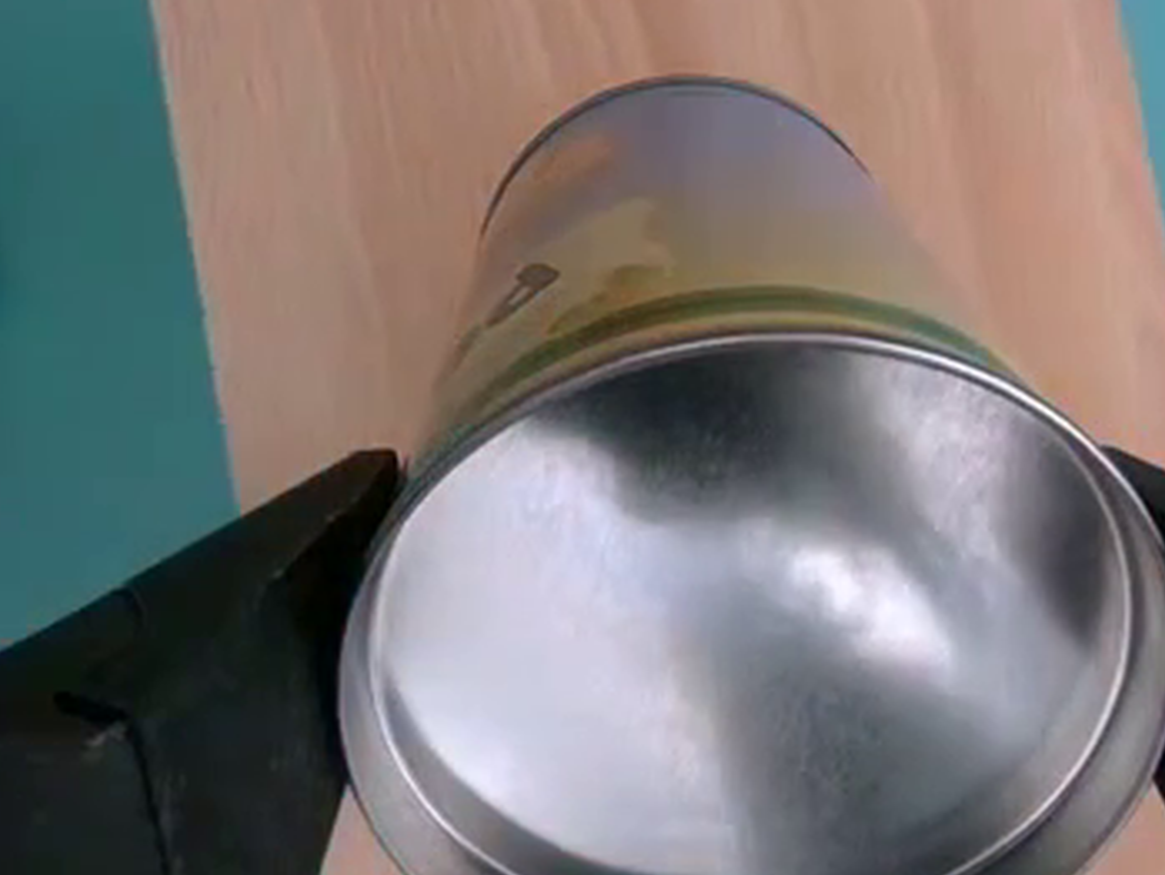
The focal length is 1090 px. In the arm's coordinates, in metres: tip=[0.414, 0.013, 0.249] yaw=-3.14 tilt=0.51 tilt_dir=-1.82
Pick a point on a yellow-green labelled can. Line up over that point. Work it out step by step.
Yellow-green labelled can: pixel (702, 262)
Spot straight below the gripper: (765, 510)
Error right in the image ≈ -0.011 m
Error up in the image ≈ 0.020 m
Image right, in the arm's axes = (cos(yaw), sin(yaw)) = (cos(-3.14), sin(-3.14)) = (-1.000, -0.002)
Image up, in the arm's axes = (-sin(yaw), cos(yaw)) = (0.002, -1.000)
Move = error right × image right + error up × image up = -0.011 × (-1.000, -0.002) + 0.020 × (0.002, -1.000) = (0.011, -0.020) m
New position = tip + move = (0.414, 0.013) + (0.011, -0.020) = (0.425, -0.007) m
Length of the move = √(0.011² + (-0.020)²) = 0.023 m
Lined up before the move (within 0.02 m)? 0.023 ≥ 0.02, so no
